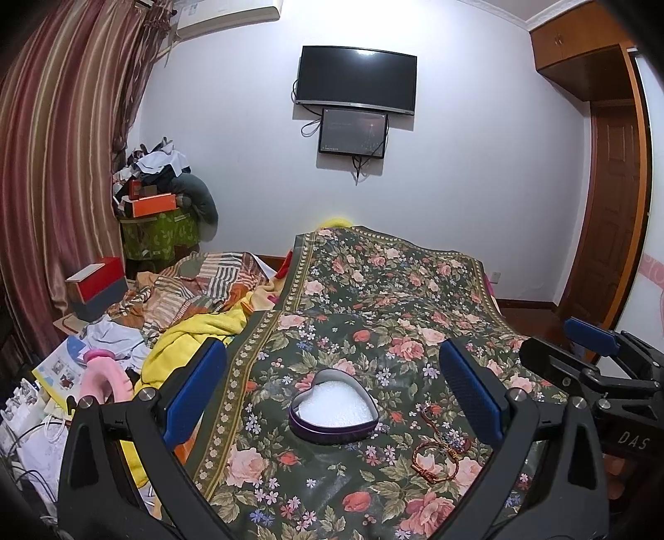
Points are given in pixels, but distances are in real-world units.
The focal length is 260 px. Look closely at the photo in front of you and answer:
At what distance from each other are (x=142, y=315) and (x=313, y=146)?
1.333 m

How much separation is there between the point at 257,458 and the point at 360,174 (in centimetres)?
155.1

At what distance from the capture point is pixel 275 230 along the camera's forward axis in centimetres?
168.5

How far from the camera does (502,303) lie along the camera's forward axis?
1.812m

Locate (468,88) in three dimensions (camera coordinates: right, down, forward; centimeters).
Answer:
(92.6, -122.9, 124.4)

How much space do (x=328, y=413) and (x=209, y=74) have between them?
2064 mm

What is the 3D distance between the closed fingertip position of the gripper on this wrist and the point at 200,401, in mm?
75

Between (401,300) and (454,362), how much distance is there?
0.549m

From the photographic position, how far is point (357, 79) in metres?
1.238

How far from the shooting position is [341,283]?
742mm

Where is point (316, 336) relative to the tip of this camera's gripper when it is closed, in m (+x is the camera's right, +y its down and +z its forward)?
(-0.029, 0.081, 0.290)

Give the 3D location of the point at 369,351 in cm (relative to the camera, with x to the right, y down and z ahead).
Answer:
(5.6, 13.1, 38.4)

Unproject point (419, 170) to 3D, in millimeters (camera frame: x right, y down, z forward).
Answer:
(551, -624, 1486)

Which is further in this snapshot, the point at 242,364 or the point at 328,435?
the point at 242,364

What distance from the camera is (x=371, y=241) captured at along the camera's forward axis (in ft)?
3.115

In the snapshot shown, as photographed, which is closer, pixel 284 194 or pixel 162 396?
pixel 162 396

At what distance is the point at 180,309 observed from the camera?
0.700m

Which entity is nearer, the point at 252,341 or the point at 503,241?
the point at 252,341

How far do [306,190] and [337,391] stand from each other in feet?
4.769

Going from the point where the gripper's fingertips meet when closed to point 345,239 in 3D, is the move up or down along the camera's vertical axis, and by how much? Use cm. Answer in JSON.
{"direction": "up", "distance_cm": 13.5}

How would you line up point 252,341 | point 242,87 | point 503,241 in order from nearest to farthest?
point 252,341
point 242,87
point 503,241

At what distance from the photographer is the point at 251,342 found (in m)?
0.393

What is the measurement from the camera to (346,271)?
79.2cm

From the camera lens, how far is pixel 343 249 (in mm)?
850

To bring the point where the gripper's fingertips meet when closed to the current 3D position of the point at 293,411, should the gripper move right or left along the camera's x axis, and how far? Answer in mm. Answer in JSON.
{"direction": "left", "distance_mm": 43}

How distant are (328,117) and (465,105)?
936mm

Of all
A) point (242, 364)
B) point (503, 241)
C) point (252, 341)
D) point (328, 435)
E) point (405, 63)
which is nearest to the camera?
point (328, 435)
